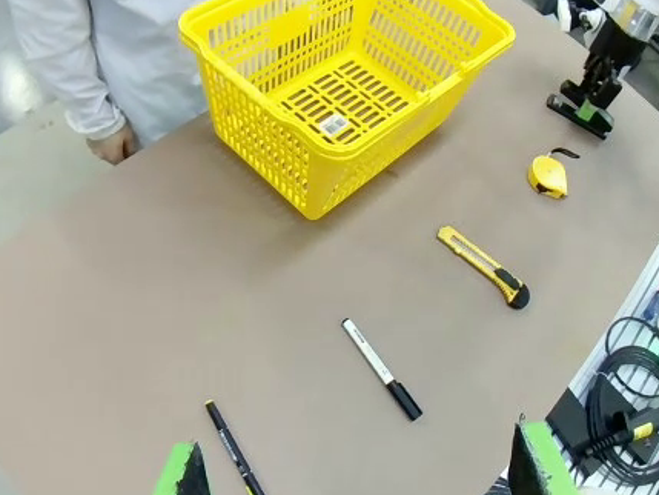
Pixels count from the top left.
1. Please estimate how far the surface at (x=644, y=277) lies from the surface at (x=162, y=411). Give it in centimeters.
about 87.6 cm
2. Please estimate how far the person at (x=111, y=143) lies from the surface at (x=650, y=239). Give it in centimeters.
about 91.7 cm
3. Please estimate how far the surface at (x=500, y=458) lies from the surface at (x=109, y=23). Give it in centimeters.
about 79.1 cm
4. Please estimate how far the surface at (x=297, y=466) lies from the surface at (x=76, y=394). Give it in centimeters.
about 25.1 cm
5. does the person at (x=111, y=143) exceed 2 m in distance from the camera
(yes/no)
no
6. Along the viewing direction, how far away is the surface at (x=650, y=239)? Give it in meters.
about 0.789 m
